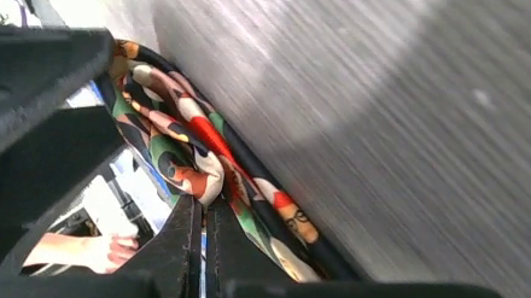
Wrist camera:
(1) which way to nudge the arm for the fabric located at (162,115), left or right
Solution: Left
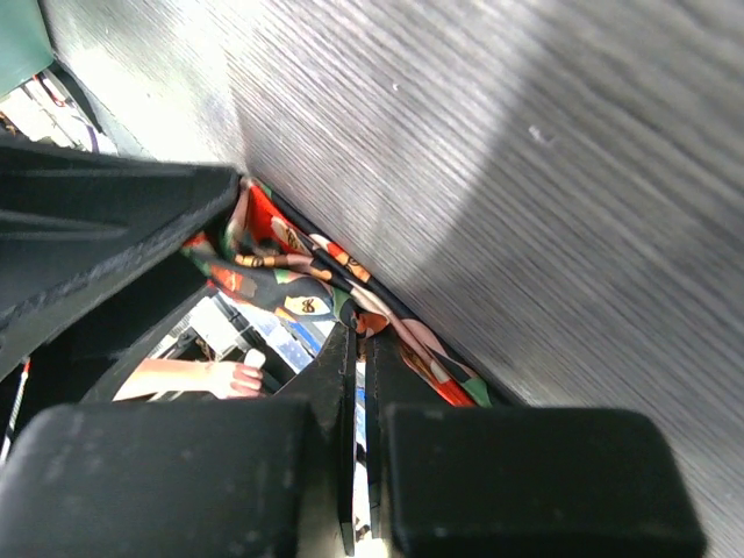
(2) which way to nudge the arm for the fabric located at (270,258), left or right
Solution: Left
